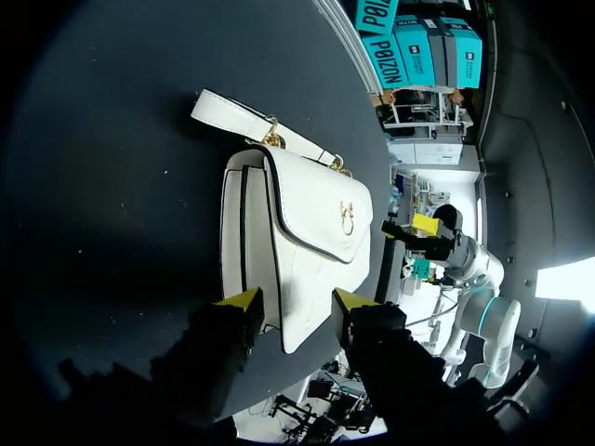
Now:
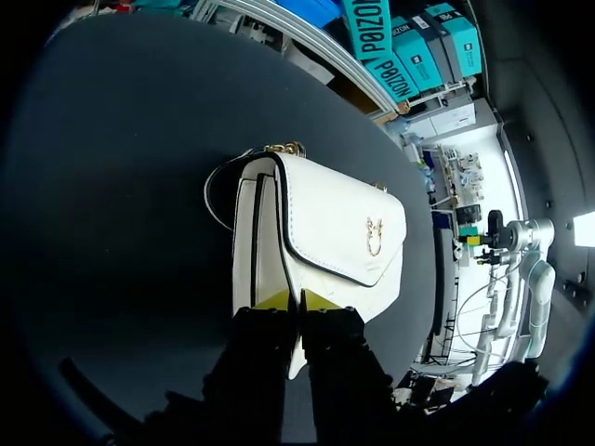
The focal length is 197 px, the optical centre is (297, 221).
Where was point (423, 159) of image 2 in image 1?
[395, 181]
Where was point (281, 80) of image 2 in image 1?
out of view
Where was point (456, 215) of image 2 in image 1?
hidden
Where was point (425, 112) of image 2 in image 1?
[411, 137]
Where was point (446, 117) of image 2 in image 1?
[431, 149]
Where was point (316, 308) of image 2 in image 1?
moved
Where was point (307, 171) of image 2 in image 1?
moved
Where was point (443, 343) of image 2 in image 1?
hidden
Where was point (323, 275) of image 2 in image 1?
moved
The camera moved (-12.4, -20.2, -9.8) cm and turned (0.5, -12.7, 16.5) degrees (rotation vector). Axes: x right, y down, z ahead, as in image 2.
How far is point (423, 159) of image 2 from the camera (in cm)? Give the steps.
Same point in image 1: (395, 181)
Lens distortion: too large to triangulate
Estimated depth ≈ 367.5 cm
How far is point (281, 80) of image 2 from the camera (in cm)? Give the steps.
Same point in image 1: out of view, so can't triangulate
Estimated depth ≈ 21.6 cm
